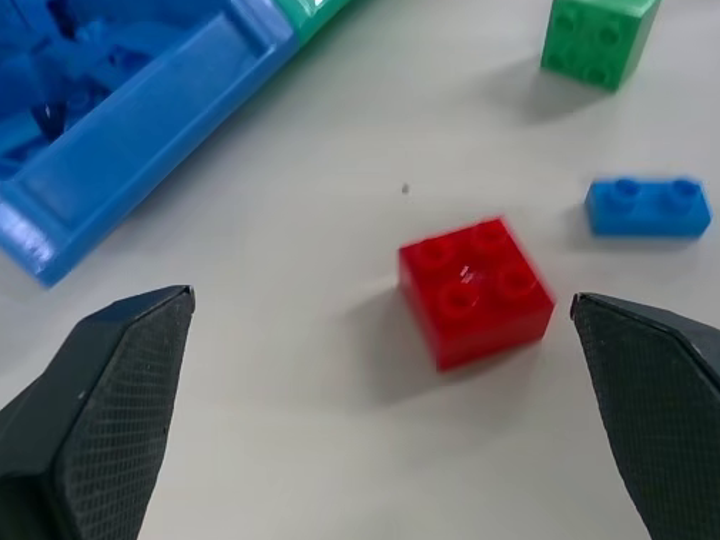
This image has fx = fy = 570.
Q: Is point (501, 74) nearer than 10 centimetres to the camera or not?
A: Nope
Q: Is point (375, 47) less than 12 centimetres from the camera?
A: Nope
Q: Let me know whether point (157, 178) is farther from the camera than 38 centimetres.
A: Nope
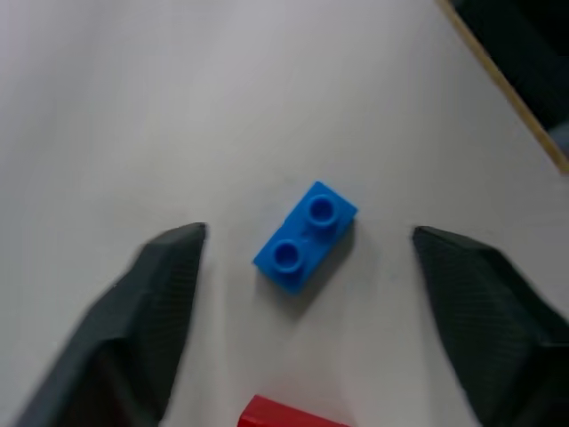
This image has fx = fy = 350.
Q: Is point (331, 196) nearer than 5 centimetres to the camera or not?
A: Nope
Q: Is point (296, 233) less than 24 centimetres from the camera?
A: Yep
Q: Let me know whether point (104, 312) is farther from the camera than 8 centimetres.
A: Nope
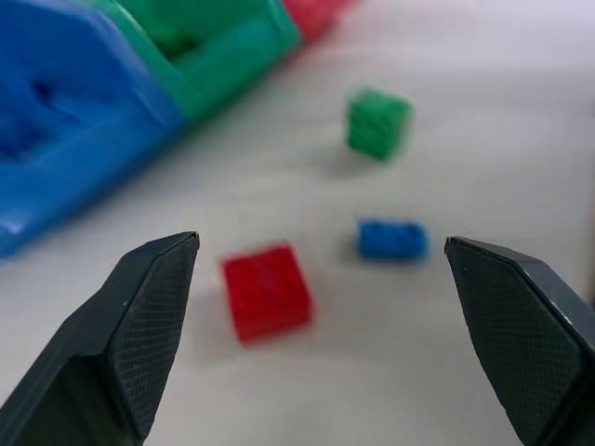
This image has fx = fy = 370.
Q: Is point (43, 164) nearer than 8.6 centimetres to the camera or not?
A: Nope
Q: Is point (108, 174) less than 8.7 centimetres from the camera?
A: Nope
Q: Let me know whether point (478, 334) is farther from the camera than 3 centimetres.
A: Yep
